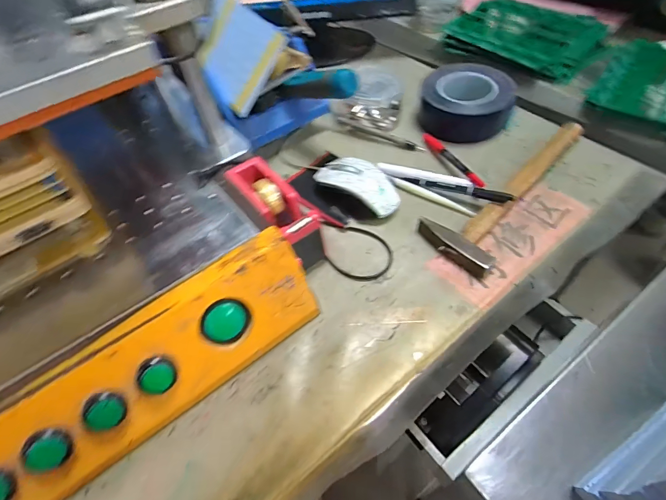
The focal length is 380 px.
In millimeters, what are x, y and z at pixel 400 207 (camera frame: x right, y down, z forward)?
(85, -53, 472)

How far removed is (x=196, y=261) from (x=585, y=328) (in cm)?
49.7

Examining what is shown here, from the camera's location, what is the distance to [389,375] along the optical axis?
351 millimetres

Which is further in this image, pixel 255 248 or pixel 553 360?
pixel 553 360

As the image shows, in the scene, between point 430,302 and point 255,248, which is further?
point 430,302

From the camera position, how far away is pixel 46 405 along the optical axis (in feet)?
0.923

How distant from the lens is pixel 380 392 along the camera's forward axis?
0.344 metres

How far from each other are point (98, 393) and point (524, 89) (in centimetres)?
73.8

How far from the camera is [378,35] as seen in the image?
78.0cm

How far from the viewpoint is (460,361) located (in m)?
0.373

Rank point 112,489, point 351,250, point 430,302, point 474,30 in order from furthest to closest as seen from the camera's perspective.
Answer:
point 474,30
point 351,250
point 430,302
point 112,489

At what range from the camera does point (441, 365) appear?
0.368 metres

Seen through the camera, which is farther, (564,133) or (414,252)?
(564,133)

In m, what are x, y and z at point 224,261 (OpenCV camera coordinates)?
(-0.098, 0.010, 0.337)

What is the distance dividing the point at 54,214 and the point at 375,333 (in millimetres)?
309

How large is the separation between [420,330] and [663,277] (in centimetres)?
40.0

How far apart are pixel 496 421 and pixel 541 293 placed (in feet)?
0.547

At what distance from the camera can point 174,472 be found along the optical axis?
31.2 cm

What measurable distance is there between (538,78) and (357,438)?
62.9 cm

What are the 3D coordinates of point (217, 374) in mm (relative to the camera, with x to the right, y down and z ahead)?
(-107, 115, 347)

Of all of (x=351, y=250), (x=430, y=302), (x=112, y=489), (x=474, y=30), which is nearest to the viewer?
(x=112, y=489)

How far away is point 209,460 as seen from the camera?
1.040ft

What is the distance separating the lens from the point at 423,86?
1.890ft
